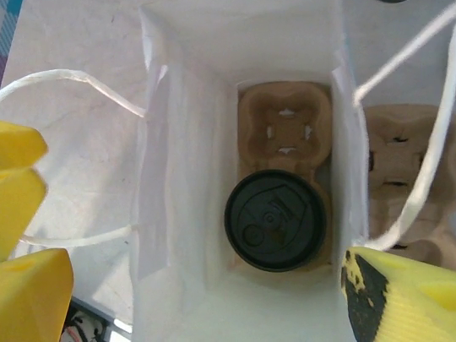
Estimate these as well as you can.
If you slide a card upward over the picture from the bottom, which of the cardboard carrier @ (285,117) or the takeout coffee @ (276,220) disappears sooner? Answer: The takeout coffee
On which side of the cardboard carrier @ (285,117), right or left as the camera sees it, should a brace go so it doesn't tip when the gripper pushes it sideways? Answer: Right
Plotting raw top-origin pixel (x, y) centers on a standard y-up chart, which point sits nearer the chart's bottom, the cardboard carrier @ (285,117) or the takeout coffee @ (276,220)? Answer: The cardboard carrier
